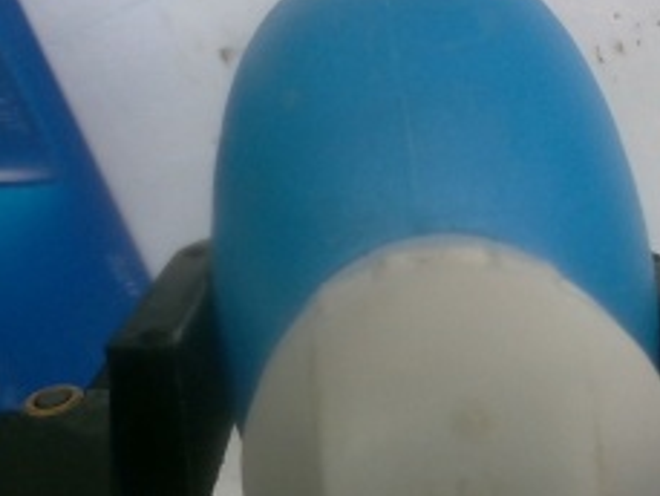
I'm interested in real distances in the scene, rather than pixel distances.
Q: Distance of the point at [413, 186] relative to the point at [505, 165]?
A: Roughly 11 millimetres.
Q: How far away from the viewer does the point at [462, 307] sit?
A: Its depth is about 58 millimetres.
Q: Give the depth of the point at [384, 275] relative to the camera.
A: Estimated at 62 millimetres.
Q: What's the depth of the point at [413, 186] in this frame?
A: Roughly 69 millimetres.
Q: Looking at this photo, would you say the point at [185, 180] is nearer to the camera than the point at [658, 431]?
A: No
